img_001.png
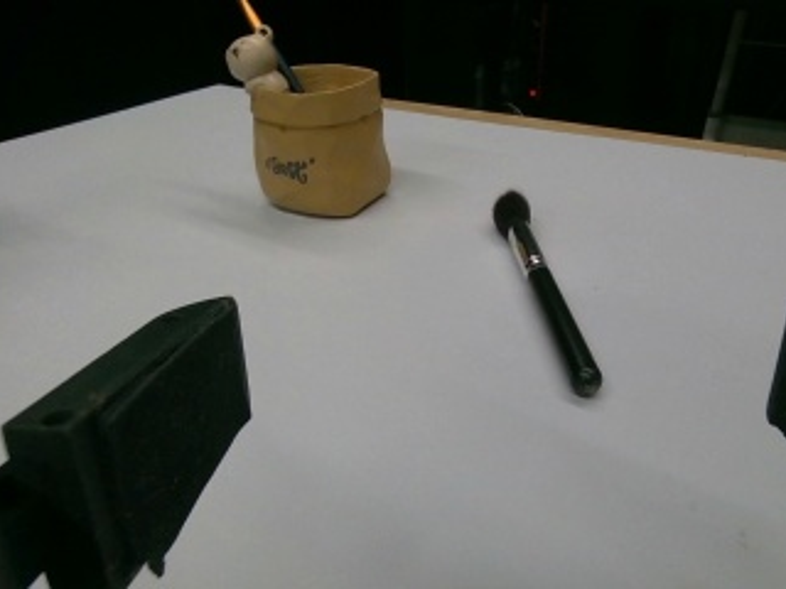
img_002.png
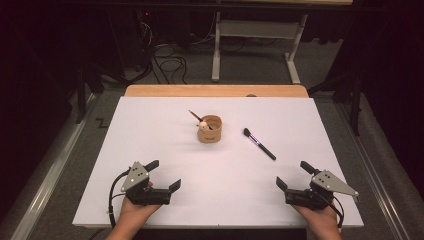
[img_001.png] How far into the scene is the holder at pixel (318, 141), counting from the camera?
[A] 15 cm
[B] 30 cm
[B]

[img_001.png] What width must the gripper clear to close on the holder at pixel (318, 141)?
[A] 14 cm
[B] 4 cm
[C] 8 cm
[C]

